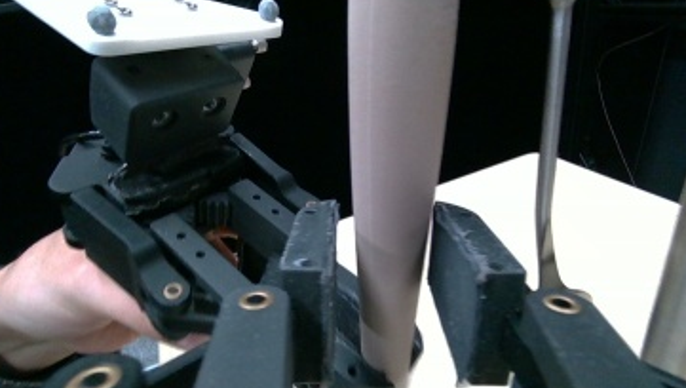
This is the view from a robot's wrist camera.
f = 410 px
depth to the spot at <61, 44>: 86 cm
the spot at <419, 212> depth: 8 cm
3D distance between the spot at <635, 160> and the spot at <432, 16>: 154 cm
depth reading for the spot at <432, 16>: 7 cm
